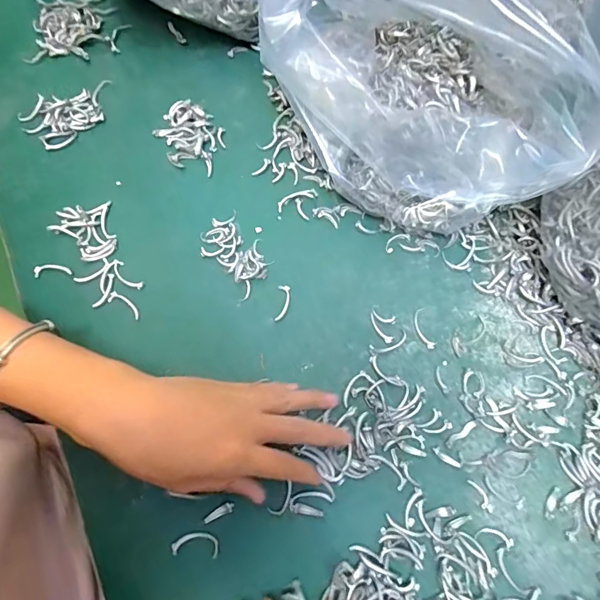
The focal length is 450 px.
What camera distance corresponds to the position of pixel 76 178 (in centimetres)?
37.6

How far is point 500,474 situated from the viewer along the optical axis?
33.0cm

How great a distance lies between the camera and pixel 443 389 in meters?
0.346

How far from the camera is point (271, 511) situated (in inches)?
12.16

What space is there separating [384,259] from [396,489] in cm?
17.2

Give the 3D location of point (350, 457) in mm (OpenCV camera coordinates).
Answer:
(34, 109, 321)

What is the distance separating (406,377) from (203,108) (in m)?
0.292

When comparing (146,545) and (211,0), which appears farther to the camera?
(211,0)

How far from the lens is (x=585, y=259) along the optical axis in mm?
325

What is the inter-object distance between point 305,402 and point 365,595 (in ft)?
0.403

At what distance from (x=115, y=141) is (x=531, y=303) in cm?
38.1

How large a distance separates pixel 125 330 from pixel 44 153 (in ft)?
0.608

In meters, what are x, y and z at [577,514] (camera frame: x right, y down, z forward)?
(0.188, 0.146, 0.326)

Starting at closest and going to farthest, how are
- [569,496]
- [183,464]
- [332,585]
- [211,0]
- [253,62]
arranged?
[183,464] < [332,585] < [569,496] < [211,0] < [253,62]

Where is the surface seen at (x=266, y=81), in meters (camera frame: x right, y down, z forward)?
(-0.033, -0.211, 0.421)

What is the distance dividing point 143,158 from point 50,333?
0.179 metres

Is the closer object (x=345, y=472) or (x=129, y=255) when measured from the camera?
(x=345, y=472)

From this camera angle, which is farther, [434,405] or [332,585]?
[434,405]

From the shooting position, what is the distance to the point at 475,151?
352mm

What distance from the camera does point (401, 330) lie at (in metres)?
0.356

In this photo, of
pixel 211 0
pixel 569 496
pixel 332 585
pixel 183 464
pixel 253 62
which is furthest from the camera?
pixel 253 62

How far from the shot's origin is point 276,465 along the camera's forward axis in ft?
0.902

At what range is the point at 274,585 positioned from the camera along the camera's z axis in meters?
0.293
